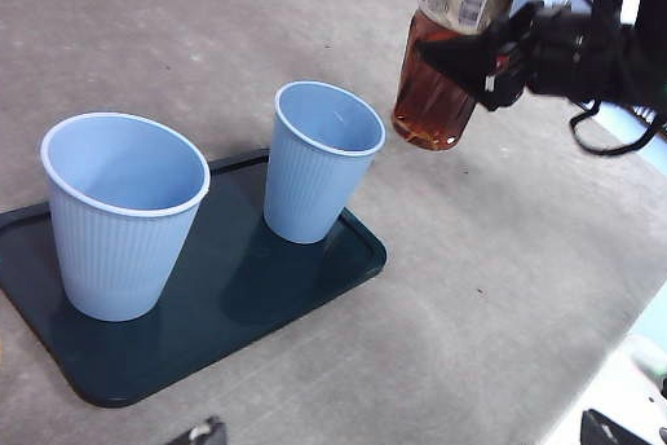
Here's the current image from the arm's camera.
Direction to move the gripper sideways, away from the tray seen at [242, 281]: right.
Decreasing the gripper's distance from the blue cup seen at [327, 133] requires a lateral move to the left.
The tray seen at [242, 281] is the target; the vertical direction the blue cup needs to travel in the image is down.
